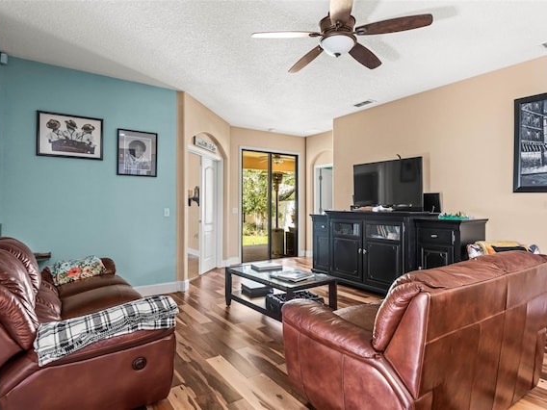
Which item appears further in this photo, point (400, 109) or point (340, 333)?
point (400, 109)

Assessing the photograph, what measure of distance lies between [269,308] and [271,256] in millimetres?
3966

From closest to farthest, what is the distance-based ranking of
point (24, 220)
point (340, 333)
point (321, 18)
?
1. point (340, 333)
2. point (321, 18)
3. point (24, 220)

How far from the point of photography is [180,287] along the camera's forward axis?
459 cm

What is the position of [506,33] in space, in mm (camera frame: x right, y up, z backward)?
(2103, 1555, -3004)

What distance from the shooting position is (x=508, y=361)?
1780 mm

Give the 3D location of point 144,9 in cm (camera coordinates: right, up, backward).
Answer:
(-103, 156, -261)

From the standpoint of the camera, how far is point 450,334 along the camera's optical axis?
139 cm

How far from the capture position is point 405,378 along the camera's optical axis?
1.34m

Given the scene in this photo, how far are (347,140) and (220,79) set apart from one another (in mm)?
2554

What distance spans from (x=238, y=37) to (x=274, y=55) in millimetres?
521

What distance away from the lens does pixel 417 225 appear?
412cm

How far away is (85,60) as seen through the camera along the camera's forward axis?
3.57 meters

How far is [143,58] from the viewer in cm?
352

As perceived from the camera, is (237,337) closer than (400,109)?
Yes

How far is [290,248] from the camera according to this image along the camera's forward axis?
7.78 meters

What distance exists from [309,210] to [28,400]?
21.4ft

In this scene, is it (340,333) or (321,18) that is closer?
(340,333)

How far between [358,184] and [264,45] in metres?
2.80

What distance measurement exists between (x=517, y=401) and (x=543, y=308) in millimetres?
612

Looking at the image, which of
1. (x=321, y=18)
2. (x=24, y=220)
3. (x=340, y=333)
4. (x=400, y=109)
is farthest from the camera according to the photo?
(x=400, y=109)

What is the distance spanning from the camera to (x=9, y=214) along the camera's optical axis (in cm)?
351

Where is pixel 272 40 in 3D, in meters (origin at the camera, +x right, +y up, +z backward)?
(-0.01, 1.57, -3.15)
